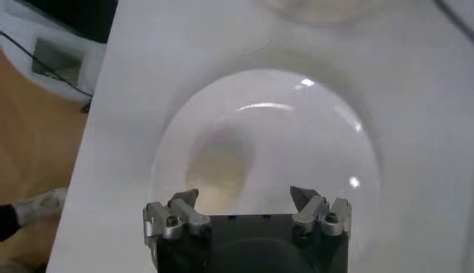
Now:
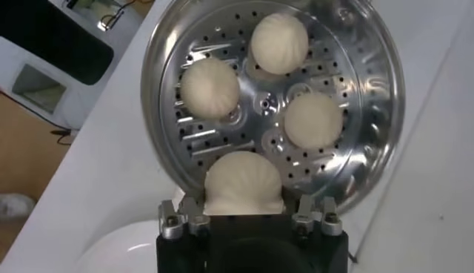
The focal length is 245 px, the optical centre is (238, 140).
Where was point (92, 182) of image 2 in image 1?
[148, 60]
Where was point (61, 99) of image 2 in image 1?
[81, 67]
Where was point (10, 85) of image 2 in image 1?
[28, 65]
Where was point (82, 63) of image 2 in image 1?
[93, 16]
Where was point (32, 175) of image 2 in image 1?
[73, 165]
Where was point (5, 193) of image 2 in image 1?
[53, 188]
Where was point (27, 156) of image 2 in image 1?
[63, 147]
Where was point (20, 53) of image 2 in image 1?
[29, 26]
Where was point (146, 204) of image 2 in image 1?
[219, 71]
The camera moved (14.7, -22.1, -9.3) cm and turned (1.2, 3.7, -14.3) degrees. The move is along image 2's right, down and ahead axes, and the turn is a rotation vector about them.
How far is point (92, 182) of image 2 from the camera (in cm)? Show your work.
Same point in image 1: (148, 60)
Lens distortion: small
Without the rotation = (148, 60) rotated by (-1.2, -3.7, 14.3) degrees = (153, 42)
Parallax in y = 42 - 182 = -140 px
Pixels from centre = 42 - 140 = -98 px
Depth = (focal length · move down - pixels from centre · move ahead) / parallax = (245 · (-22.1) - (-98) · (-9.3)) / (-140) = (-5414.5 - 911.4) / (-140) = -6325.9 / (-140) = 45.2 cm
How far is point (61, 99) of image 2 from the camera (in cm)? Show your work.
Same point in image 1: (81, 67)
Lens distortion: small
Without the rotation = (81, 67) rotated by (-1.2, -3.7, 14.3) degrees = (83, 30)
Parallax in y = 30 - 99 = -69 px
Pixels from centre = 30 - 140 = -110 px
Depth = (focal length · move down - pixels from centre · move ahead) / parallax = (245 · (-22.1) - (-110) · (-9.3)) / (-69) = (-5414.5 - 1023) / (-69) = -6437.5 / (-69) = 93.3 cm
